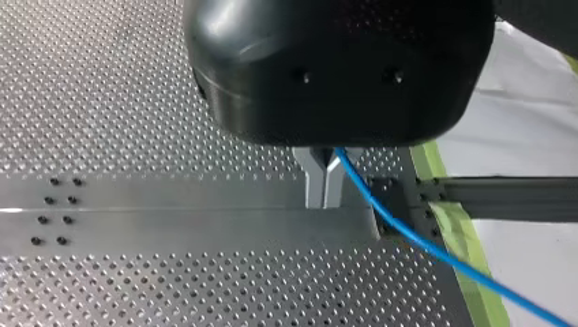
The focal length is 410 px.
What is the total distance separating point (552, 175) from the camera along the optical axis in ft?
2.215

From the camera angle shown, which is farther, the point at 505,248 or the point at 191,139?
the point at 191,139

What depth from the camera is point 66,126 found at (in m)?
0.637

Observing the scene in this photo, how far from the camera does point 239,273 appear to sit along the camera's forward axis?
0.526 meters

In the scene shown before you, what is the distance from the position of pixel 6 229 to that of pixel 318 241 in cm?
40.3

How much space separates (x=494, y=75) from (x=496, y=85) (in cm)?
3.0

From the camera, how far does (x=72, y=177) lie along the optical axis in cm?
58.4

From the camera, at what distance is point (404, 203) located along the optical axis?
61.2 cm

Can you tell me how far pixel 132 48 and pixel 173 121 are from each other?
0.202m

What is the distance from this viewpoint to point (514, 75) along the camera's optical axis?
825 mm

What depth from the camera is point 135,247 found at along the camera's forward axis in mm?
533

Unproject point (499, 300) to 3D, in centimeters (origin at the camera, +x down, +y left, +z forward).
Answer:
(16.0, -26.5, 53.5)

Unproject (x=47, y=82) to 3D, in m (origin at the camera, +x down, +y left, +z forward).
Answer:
(-0.156, 0.408, 0.687)

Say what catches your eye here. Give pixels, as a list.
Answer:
- blue cable [409, 236]

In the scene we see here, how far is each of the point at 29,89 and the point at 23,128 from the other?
88 mm

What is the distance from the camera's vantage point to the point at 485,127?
72.9cm

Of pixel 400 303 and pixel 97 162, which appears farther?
pixel 97 162

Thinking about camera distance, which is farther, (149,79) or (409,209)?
(149,79)
